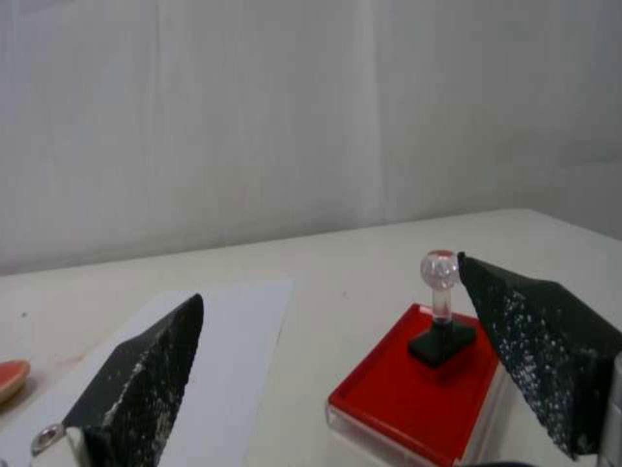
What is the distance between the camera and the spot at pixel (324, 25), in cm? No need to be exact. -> Around 55 cm
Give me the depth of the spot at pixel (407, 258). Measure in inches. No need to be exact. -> Around 18 in
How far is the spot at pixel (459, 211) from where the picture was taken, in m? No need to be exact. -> Around 0.61 m
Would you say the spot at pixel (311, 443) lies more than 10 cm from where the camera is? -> Yes
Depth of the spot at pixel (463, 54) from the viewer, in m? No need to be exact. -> Around 0.55 m
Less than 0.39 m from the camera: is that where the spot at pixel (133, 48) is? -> No
